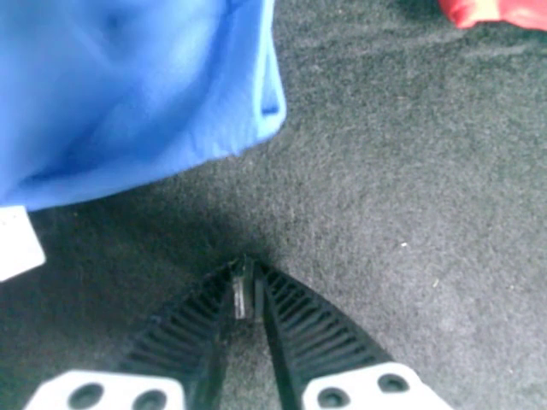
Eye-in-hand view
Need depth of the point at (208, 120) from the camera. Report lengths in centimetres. Approximately 11.1 cm
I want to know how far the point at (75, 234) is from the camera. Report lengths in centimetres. Approximately 12.4 cm
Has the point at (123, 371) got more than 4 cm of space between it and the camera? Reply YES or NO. YES
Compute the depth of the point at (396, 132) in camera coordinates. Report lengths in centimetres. Approximately 12.0 cm
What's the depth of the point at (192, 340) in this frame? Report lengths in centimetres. Approximately 9.0 cm
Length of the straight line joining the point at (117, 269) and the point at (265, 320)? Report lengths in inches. Approximately 2.1 in
